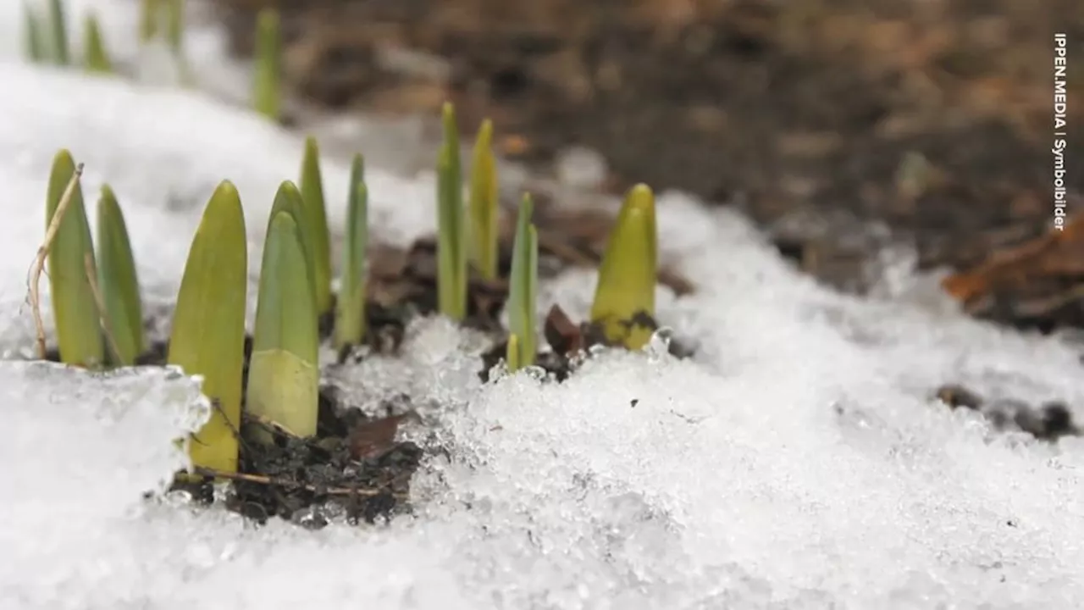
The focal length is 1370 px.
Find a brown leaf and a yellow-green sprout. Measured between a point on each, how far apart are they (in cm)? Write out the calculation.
Brown leaf: pixel (375, 436), depth ≈ 38.0 cm
Yellow-green sprout: pixel (215, 324), depth ≈ 35.0 cm
Difference in the image plane ≈ 4.9 cm
Depth difference = 38.0 - 35.0 = 3.0 cm
Total distance = √(difference in the image plane² + depth difference²) = √(4.9² + 3.0²) = 5.7 cm
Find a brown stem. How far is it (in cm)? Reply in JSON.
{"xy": [42, 258], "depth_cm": 36.4}
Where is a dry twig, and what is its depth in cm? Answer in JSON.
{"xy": [293, 483], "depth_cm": 36.2}
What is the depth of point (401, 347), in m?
0.43
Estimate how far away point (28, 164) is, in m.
0.48
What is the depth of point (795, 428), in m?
0.40
